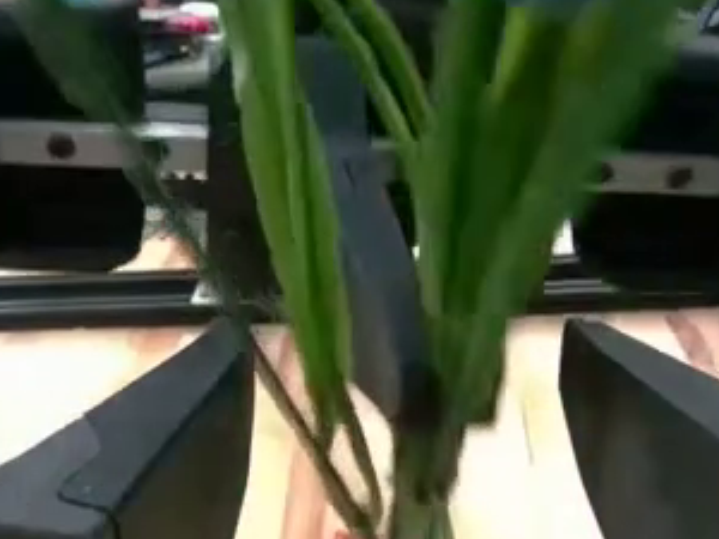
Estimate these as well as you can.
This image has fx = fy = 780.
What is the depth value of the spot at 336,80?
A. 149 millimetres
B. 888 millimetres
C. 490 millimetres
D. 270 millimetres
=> A.
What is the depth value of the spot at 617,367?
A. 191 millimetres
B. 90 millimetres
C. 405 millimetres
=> B.
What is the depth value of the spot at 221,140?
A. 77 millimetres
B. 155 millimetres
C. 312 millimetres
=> B.
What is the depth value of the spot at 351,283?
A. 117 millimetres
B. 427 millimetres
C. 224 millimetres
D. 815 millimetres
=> A.
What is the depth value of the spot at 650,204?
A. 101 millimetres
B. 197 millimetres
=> B.
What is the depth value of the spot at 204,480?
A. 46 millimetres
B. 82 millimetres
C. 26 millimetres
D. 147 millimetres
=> B.
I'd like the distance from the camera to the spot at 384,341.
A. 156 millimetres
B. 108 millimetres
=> B.
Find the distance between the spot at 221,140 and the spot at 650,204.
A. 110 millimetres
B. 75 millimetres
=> A.
